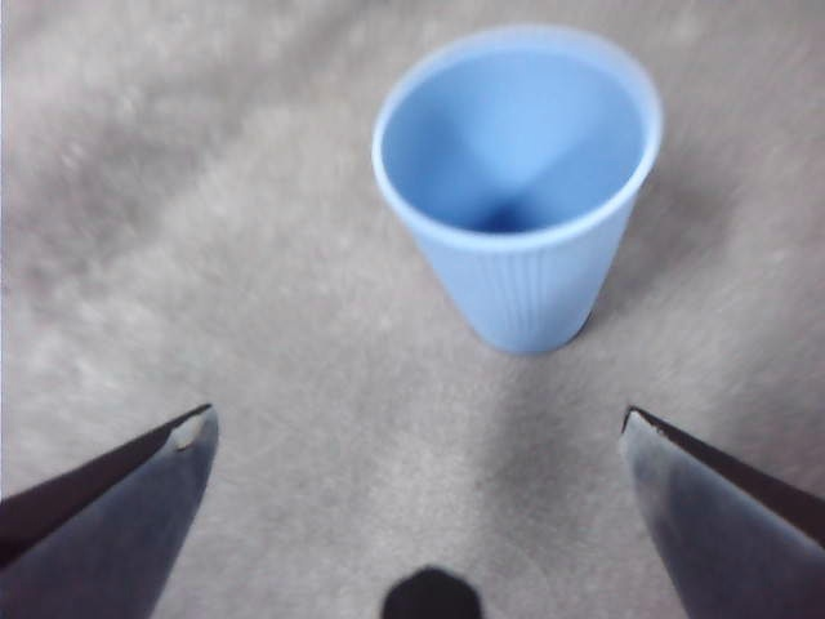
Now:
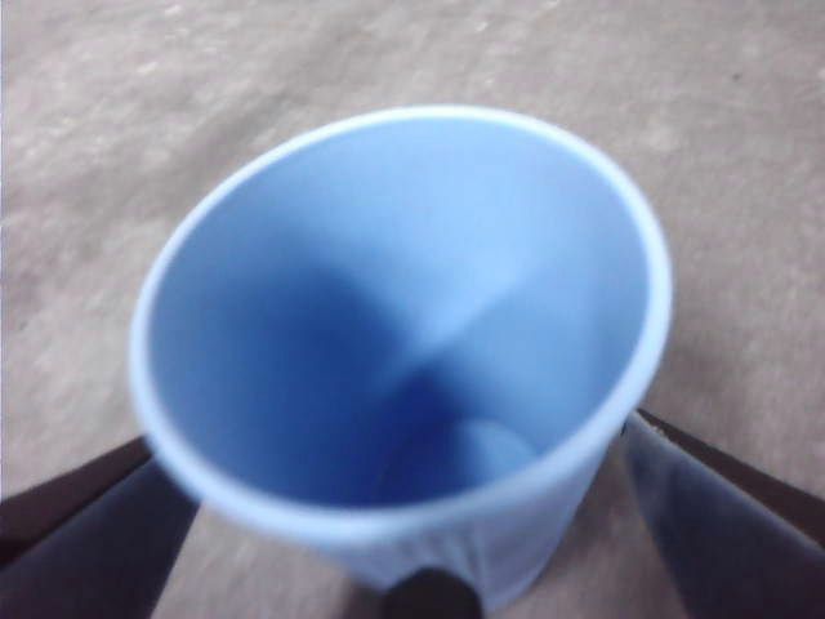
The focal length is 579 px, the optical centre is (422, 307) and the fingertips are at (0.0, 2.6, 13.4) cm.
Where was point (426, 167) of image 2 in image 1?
[518, 73]
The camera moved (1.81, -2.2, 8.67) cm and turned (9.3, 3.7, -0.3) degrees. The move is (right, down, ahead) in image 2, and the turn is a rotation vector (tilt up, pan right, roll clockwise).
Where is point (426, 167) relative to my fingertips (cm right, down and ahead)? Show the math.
Same point in image 1: (518, 73)
Lens distortion: small
With the camera's turn undone = (518, 73) rotated by (-9.3, -3.7, 0.3) degrees = (477, 178)
Shift in x = 477 − 426 = 51 px
Pixels from centre = 477 − 422 = 55 px
Depth = (focal length × move right − pixels from centre × move ahead) / shift = (579 × 1.81 − 55 × 8.67) / 51 = (1047.99 − 476.85) / 51 = 571.14 / 51 = 11.2 cm
Right of the camera = (x − centre x) × depth / focal length = (426 − 422) × 11.2 / 579 = 0.1 cm
Down from the camera = (y − centre y) × depth / focal length = (167 − 307) × 11.2 / 579 = -2.7 cm
From the fingertips = (right, down, depth) − fingertips = (0.1, -2.7, 11.2) − (0.0, 2.6, 13.4) = (0.1, -5.3, -2.2) cm
Between the fingers? no
